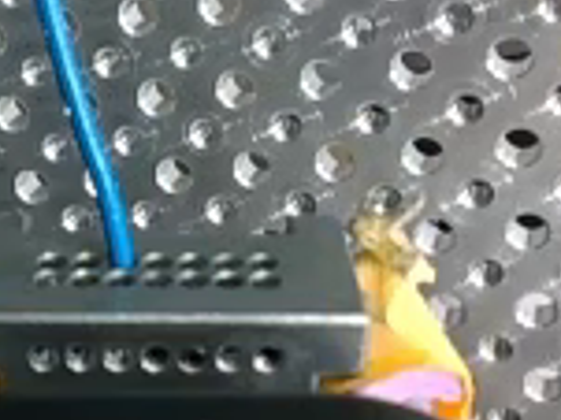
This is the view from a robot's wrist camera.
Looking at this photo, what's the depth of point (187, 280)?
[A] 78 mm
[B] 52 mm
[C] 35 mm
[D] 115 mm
D
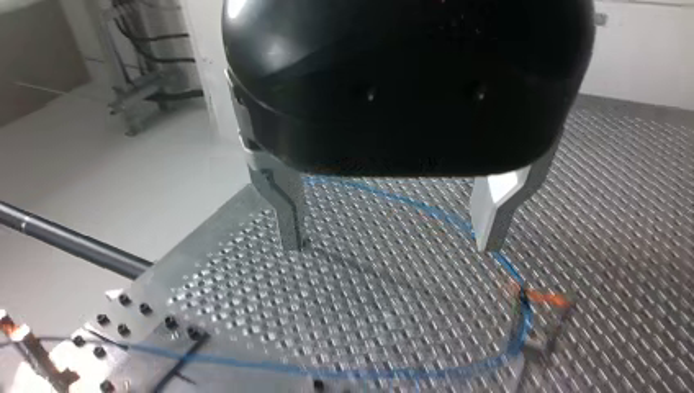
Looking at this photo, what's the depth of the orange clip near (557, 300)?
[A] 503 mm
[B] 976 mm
A
